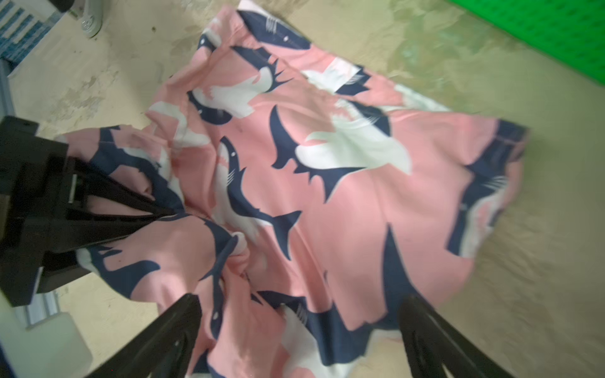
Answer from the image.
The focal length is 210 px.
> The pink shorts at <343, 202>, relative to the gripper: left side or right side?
right
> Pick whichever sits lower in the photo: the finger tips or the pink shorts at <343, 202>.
the finger tips
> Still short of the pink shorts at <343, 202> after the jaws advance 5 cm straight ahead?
yes
